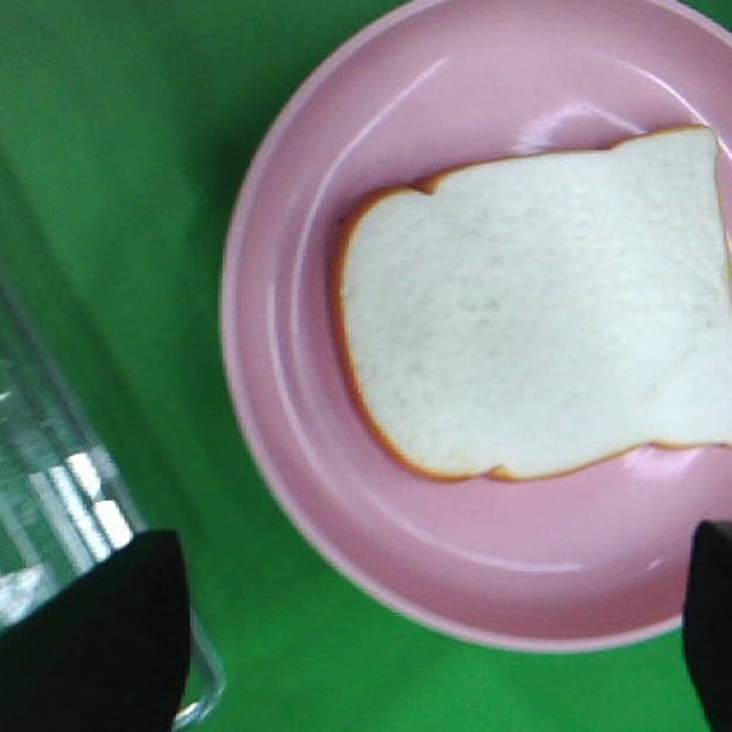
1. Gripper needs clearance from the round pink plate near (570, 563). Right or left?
left
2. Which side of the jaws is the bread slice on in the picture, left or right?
right
